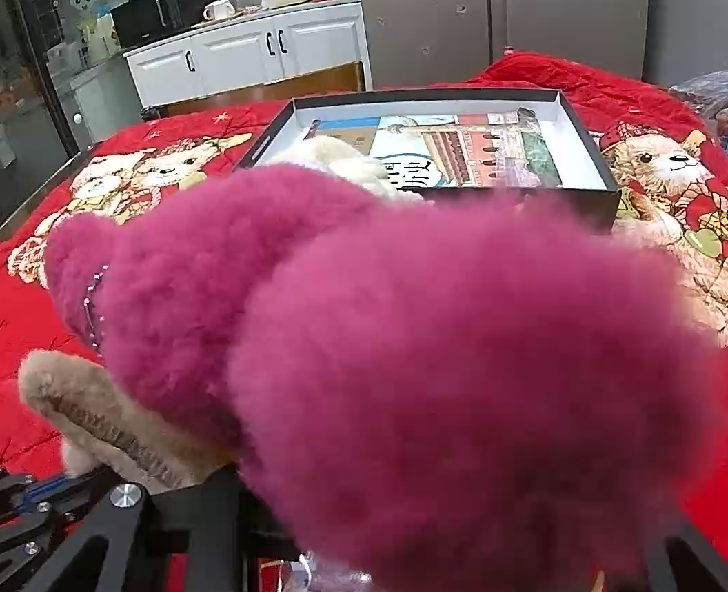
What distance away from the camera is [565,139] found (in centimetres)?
36.0

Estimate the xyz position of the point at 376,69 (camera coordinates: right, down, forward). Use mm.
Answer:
(35, -733, 1235)

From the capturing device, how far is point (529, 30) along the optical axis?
1.01 m

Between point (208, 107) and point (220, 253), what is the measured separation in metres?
0.77

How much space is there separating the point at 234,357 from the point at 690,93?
0.77 meters

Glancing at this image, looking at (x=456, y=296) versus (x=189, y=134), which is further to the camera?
(x=189, y=134)

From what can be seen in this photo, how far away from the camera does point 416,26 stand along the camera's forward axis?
1.10 m

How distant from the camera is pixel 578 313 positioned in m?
0.05

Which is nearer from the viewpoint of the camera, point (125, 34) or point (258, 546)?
point (258, 546)

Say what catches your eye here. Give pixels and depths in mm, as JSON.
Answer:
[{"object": "open black box", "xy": [587, 200], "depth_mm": 263}, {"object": "magenta clip", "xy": [428, 383], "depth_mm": 51}]

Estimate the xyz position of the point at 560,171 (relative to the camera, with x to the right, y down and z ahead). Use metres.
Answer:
(0.173, -0.109, 0.334)

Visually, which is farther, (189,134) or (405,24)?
(405,24)

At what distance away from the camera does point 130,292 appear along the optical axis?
0.06 metres

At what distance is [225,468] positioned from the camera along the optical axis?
0.256 feet

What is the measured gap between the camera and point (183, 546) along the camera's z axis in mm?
65

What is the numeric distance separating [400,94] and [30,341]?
459 millimetres

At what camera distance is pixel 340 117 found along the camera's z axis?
0.46 metres

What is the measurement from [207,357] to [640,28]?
1.45 m
